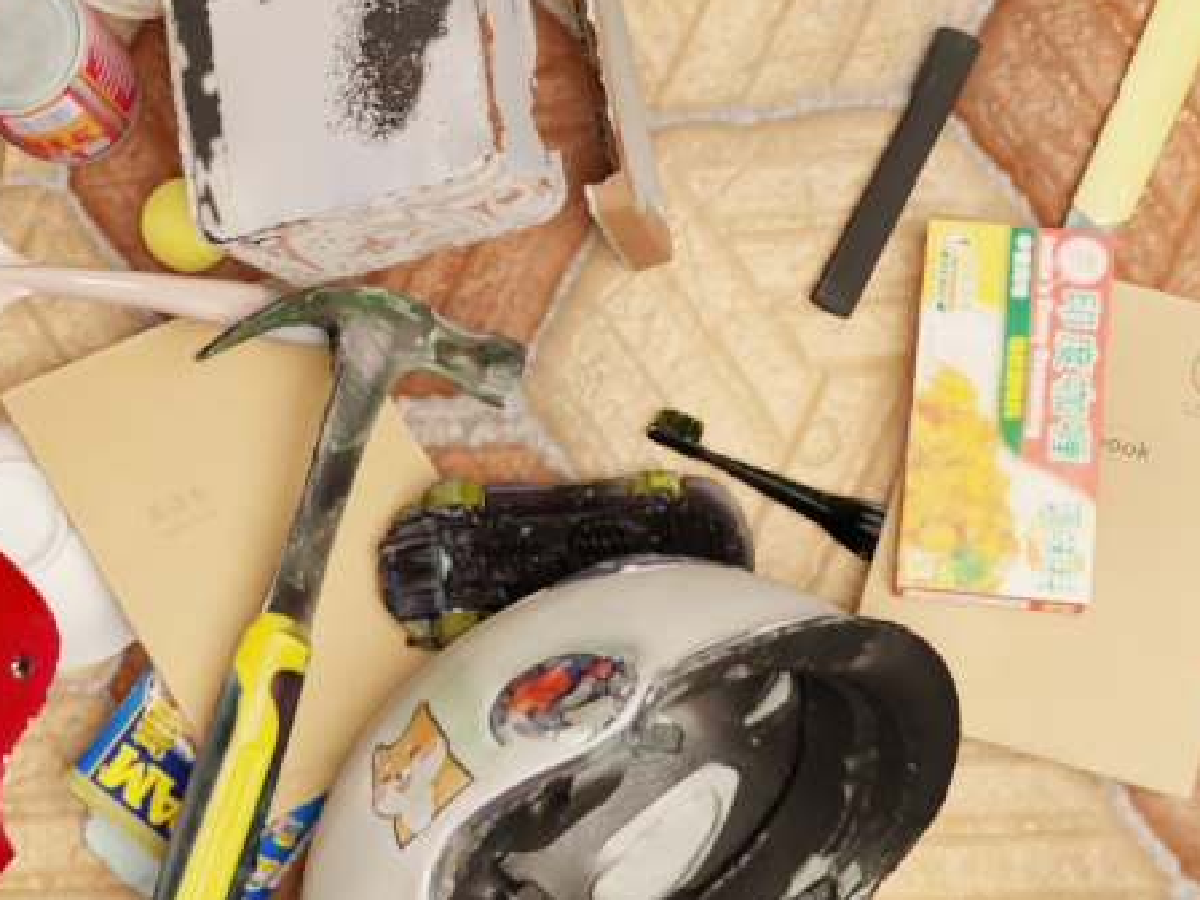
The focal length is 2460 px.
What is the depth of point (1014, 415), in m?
0.984
